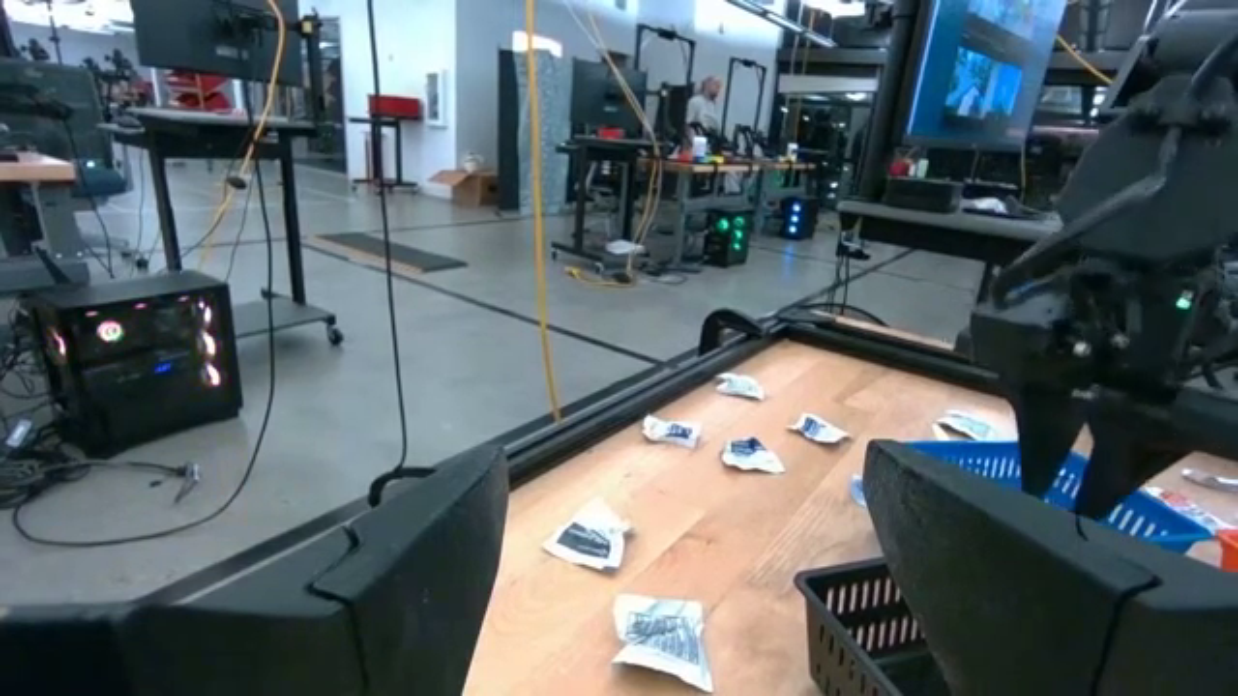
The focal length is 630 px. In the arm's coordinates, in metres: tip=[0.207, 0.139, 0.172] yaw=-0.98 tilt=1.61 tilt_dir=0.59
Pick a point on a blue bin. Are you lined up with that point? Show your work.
Blue bin: pixel (1146, 519)
Going straight down, the gripper lands: below the picture
Error right in the picture ≈ 0.310 m
Error up in the picture ≈ 0.220 m
Picture right, in the arm's axes = (cos(yaw), sin(yaw)) = (cos(-0.98), sin(-0.98)) = (0.557, -0.830)
Picture up, in the arm's axes = (-sin(yaw), cos(yaw)) = (0.830, 0.557)
Move = error right × picture right + error up × picture up = 0.310 × (0.557, -0.830) + 0.220 × (0.830, 0.557) = (0.355, -0.135) m
Goal = tip + move = (0.207, 0.139) + (0.355, -0.135) = (0.562, 0.004) m
Distance to move = √(0.355² + (-0.135)²) = 0.380 m
Lined up (within 0.02 m)? 0.380 ≥ 0.02, so no
